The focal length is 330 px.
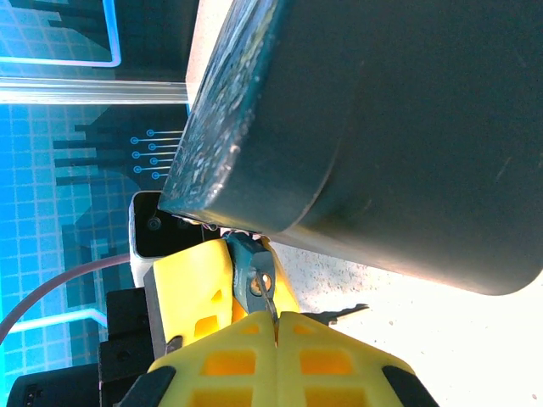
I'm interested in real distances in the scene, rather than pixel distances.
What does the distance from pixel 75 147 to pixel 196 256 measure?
0.771 metres

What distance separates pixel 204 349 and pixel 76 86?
86.7cm

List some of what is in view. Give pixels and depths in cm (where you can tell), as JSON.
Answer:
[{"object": "small bluish padlock", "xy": [249, 270], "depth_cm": 11.3}, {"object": "key", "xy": [271, 298], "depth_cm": 11.9}, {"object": "box", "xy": [382, 127]}]

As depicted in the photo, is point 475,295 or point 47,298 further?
point 47,298

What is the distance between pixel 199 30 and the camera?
59.1 cm

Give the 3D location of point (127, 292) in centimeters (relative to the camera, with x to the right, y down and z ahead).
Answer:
(-7.7, 4.5, 17.6)

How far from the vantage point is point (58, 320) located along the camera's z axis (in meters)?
0.670

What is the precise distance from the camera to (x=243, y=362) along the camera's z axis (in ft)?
0.235

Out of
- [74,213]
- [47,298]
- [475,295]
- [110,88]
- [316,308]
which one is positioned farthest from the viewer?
[110,88]

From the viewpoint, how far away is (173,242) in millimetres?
202

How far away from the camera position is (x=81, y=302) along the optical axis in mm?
690

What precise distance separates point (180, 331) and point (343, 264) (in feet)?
0.471

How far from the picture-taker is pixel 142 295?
6.96 inches

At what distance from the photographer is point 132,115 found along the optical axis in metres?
0.812

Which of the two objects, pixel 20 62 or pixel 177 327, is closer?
pixel 177 327

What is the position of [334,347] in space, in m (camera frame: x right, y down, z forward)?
(0.013, 0.030, 0.071)

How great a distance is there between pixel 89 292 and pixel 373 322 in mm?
676

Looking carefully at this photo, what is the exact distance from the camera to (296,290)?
0.315m
